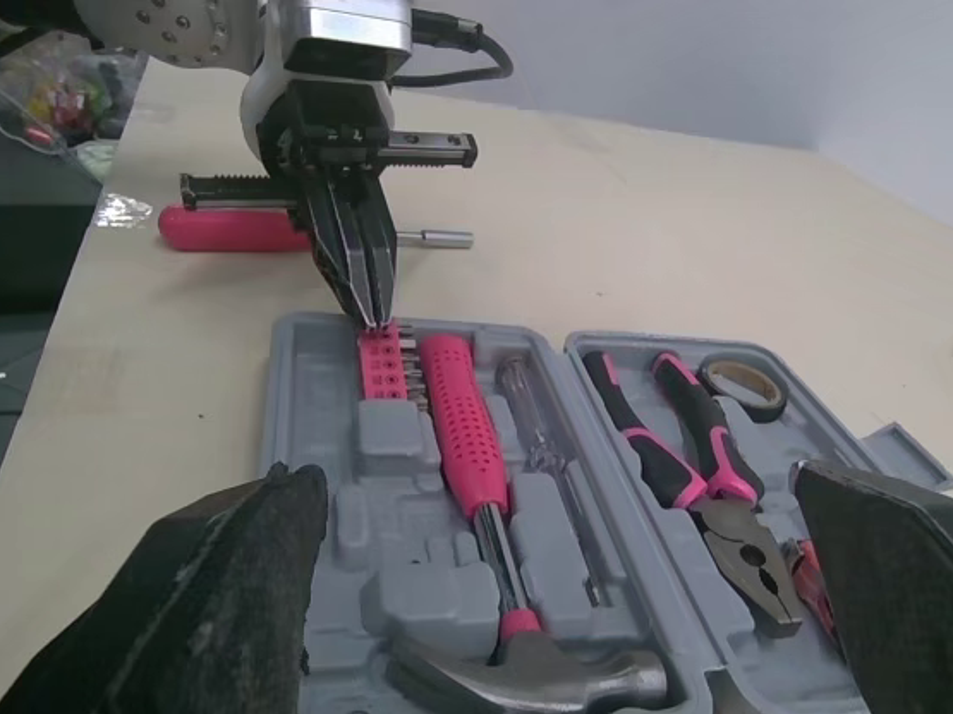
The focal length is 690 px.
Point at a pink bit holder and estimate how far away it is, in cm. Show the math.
Position in the image: (380, 366)
Opposite edges: (360, 366), (402, 360)
Size in pixels = sqrt((402 - 360)^2 + (366 - 360)^2) = 42 px
True size: about 1.7 cm
Depth = focal length * true size / size in pixels = 690 * 1.7 / 42 = 27.9 cm
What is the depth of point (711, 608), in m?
0.203
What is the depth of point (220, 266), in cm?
33.3
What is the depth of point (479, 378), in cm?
29.3
